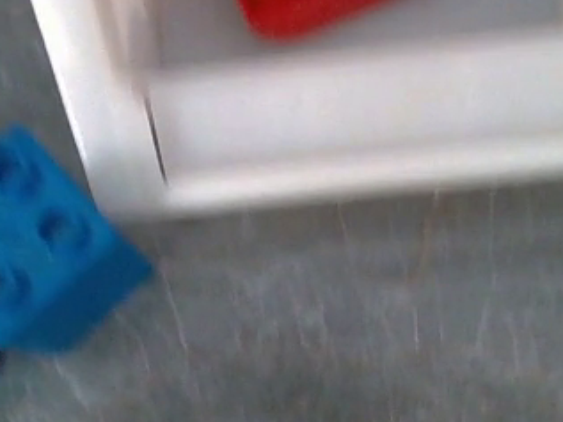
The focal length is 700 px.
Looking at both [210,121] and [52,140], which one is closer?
[210,121]

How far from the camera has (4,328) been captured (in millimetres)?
127

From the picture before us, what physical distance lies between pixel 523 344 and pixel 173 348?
0.082m

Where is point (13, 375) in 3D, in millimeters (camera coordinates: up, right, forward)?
(-40, -66, 162)

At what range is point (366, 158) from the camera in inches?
5.42

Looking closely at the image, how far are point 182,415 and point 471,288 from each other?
0.244 feet

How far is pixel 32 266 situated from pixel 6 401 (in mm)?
52

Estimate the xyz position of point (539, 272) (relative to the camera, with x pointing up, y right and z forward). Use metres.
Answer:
(-0.015, 0.060, 0.166)

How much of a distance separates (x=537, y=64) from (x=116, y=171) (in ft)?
0.264

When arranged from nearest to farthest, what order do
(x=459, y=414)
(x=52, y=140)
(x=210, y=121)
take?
(x=210, y=121) < (x=459, y=414) < (x=52, y=140)

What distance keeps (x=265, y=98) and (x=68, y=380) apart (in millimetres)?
84

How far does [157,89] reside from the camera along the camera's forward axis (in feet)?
0.424

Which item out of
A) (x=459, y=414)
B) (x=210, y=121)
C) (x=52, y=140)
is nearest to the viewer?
(x=210, y=121)

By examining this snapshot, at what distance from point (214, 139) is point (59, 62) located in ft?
0.102

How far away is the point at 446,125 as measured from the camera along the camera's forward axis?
0.135 meters

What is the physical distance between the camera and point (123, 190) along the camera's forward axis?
5.45 inches

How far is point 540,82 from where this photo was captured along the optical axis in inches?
5.22

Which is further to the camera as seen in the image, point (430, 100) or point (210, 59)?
point (210, 59)

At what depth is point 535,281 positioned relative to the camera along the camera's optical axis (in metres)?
0.166

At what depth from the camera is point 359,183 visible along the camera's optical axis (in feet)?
0.460

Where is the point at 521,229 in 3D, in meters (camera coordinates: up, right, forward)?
(-0.005, 0.056, 0.169)

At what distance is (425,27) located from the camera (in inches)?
7.11
